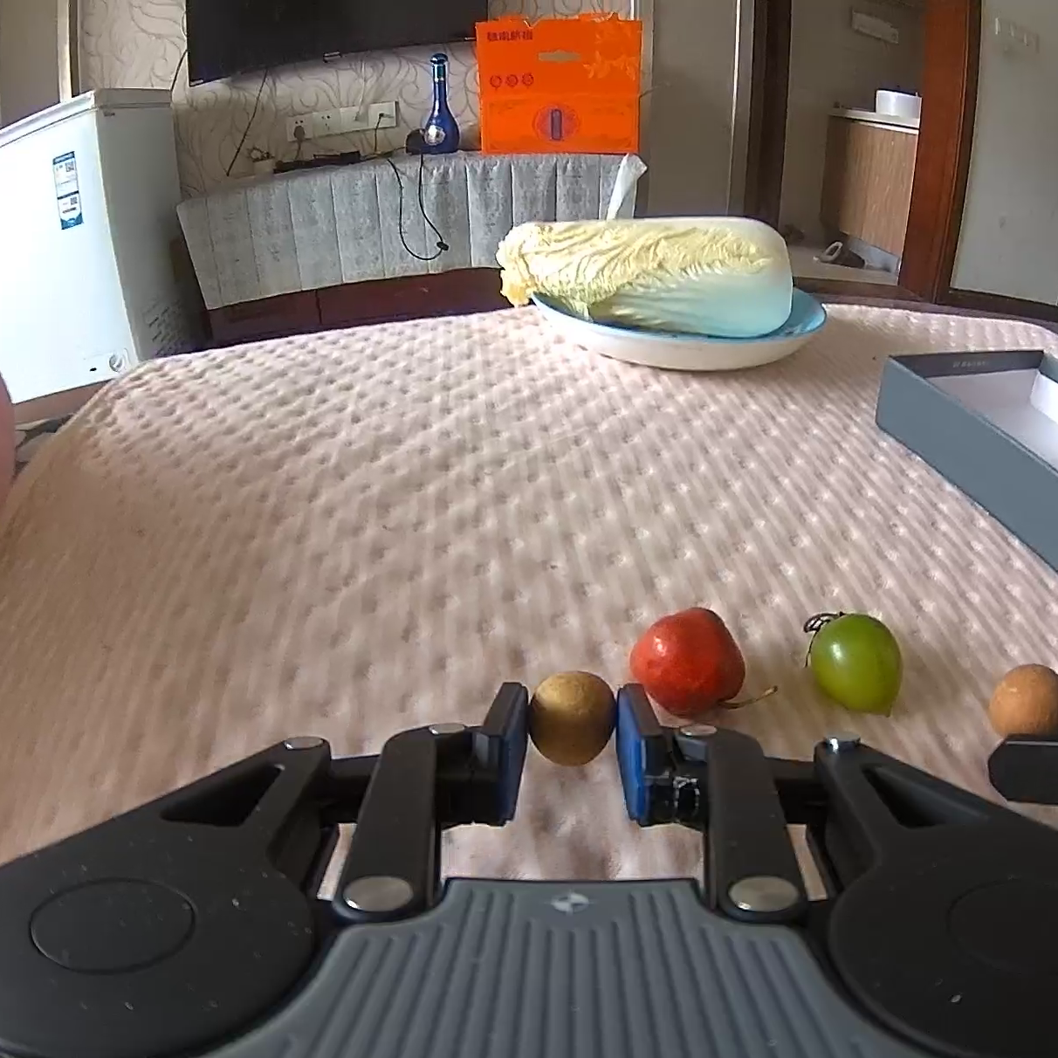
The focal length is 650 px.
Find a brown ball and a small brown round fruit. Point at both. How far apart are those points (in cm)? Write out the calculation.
Brown ball: at (1027, 701), depth ≈ 14.0 cm
Small brown round fruit: at (571, 717), depth ≈ 14.0 cm
Difference across the image ≈ 12.3 cm
Depth difference = 14.0 - 14.0 = 0.0 cm
Total distance = sqrt(difference across the image^2 + depth difference^2) = sqrt(12.3^2 + 0.0^2) = 12.3 cm
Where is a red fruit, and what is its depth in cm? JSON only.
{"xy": [687, 661], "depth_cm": 17.5}
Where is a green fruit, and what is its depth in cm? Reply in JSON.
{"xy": [855, 661], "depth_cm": 17.9}
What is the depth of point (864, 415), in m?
0.353
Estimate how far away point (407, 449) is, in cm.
31.2
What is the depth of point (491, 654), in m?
0.209
